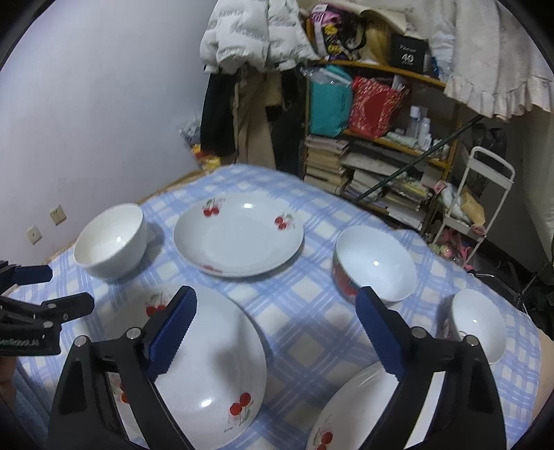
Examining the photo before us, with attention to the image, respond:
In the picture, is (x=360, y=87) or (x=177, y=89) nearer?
(x=360, y=87)

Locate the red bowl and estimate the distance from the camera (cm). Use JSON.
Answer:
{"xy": [376, 265], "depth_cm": 26.7}

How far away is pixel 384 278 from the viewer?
10.11 inches

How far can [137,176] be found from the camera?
980 mm

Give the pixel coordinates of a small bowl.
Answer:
(480, 322)

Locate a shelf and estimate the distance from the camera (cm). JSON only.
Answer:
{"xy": [381, 141], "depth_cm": 76.4}

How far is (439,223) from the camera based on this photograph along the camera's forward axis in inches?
32.87

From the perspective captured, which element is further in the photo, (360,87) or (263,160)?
(263,160)

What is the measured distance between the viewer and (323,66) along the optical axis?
2.345 ft

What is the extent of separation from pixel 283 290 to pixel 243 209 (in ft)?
0.580

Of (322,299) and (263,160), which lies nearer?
(322,299)

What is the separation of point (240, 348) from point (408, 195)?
913 mm

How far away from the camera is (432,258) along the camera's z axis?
0.281m

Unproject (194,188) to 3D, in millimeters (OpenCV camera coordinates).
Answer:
(-182, -92, 444)

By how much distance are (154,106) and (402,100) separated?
120.1cm

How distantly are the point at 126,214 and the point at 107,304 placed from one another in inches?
5.84

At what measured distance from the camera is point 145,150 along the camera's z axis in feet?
3.082

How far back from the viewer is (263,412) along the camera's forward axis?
5.66 inches

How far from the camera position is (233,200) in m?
0.370

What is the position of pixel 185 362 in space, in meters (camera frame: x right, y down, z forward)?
(-0.096, 0.138, 0.177)
